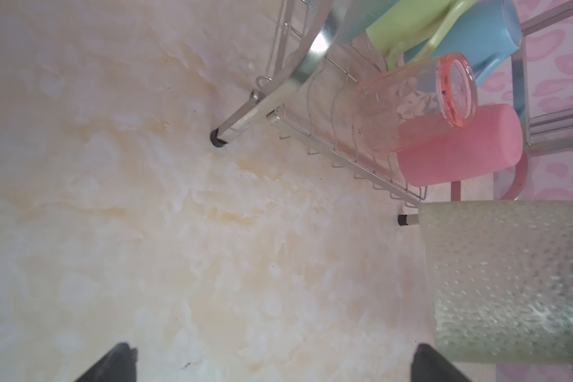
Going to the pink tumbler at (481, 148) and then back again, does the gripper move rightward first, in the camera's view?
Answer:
yes
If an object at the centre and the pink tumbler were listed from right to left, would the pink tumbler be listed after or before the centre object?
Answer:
before
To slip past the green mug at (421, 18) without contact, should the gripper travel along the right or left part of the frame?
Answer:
left
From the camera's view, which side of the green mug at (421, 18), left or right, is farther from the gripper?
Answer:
right
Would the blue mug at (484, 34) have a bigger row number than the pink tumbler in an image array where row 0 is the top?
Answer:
no
